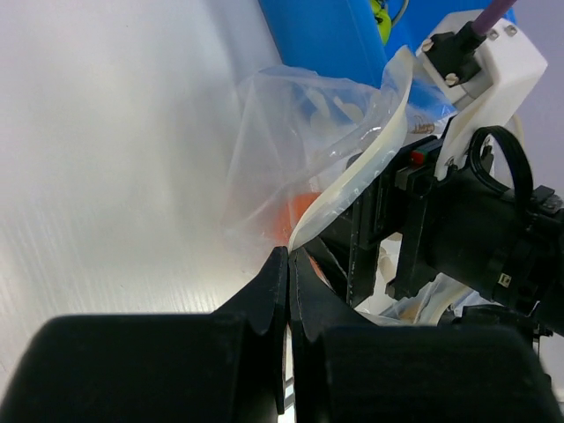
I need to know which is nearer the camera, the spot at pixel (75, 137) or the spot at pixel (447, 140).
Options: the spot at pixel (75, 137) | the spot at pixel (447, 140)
the spot at pixel (447, 140)
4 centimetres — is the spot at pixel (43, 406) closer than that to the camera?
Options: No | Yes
Yes
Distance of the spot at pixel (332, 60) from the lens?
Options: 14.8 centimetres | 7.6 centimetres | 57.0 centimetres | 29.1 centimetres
29.1 centimetres
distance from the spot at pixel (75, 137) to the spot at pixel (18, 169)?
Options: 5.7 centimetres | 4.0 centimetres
4.0 centimetres
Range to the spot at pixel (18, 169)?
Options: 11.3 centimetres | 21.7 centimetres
21.7 centimetres
